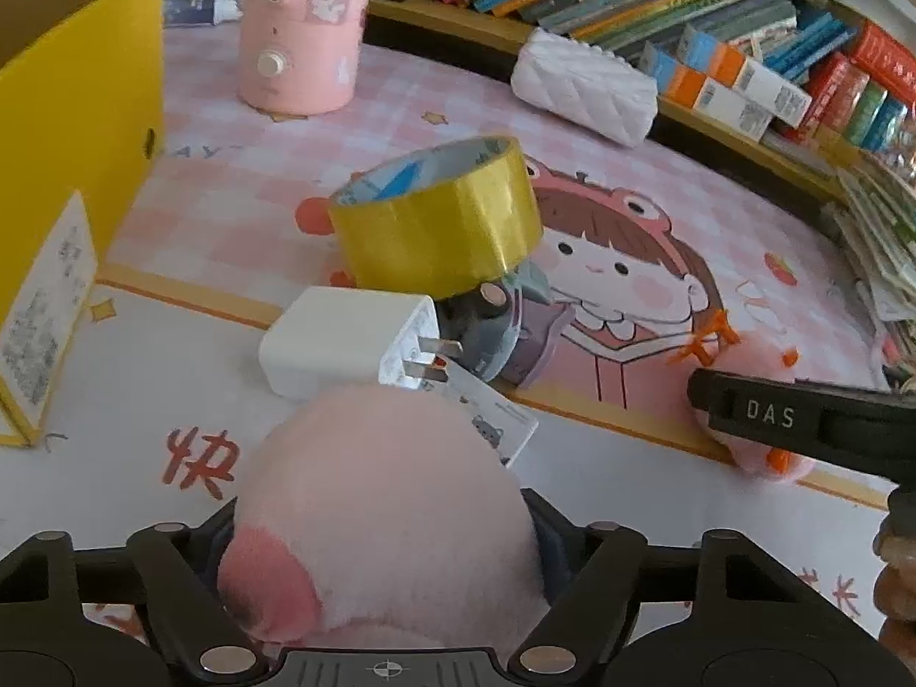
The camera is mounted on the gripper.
Input: If the gripper traveled in a straight line from the camera to each object, which trip would be longer, the yellow tape roll or the white quilted pouch?
Options: the yellow tape roll | the white quilted pouch
Output: the white quilted pouch
Input: If a cover slid in from the right edge of the image, would the yellow tape roll be hidden before or after the white quilted pouch?
Options: after | before
Output: after
Input: If I want to set a napkin beside the yellow tape roll on the side facing the white quilted pouch, which side of the yellow tape roll is that in the image, right or left?
Options: right | left
Output: right
Input: If the items were listed from top to bottom as they appear in the image, would the yellow tape roll come before the white quilted pouch?
Options: yes | no
Output: no
